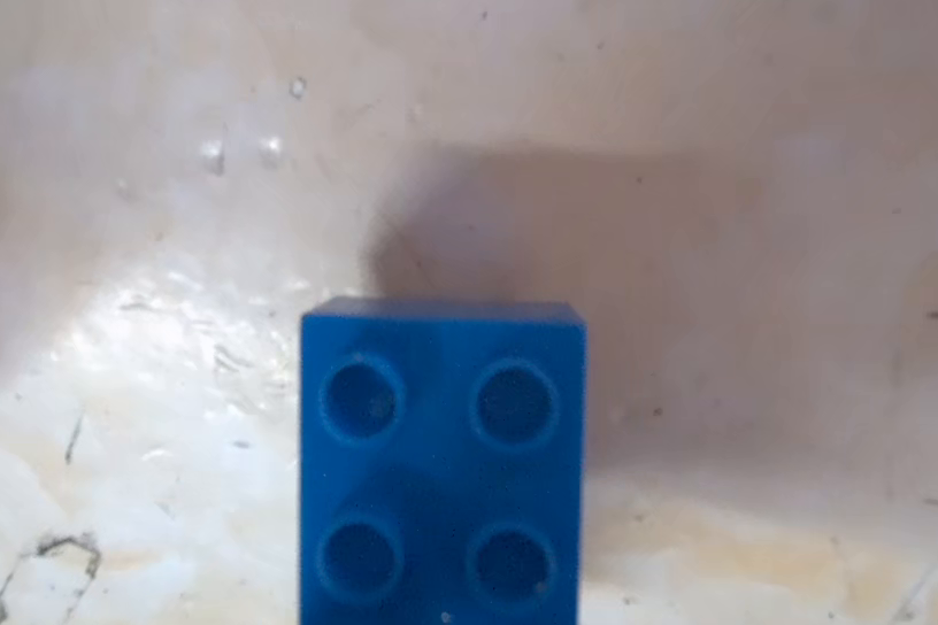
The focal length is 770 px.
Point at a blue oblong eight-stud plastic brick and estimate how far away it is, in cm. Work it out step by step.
Location: (439, 491)
Edges: (300, 606), (576, 613)
Size in the image = √((576 − 300)² + (613 − 606)²) = 276 px
Real size ≈ 3.0 cm
Depth = focal length × real size / size in the image = 770 × 3.0 / 276 = 8.4 cm
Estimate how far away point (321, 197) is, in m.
0.106
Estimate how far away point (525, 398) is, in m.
0.081
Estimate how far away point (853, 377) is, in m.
0.108
